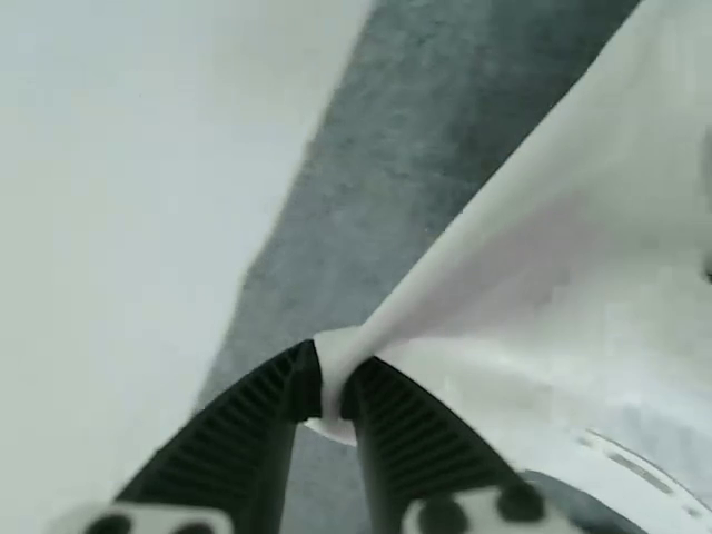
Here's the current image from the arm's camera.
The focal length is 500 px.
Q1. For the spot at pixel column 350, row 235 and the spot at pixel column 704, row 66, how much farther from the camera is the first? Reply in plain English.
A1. Looks like 13.0 cm.

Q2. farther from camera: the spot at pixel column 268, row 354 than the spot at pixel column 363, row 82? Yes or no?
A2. Yes

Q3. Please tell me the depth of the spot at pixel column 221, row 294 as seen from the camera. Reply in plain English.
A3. Close to 40.3 cm.

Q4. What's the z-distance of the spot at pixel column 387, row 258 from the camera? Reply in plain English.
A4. About 30.9 cm.

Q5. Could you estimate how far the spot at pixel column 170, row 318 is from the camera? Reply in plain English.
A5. 40.0 cm from the camera.

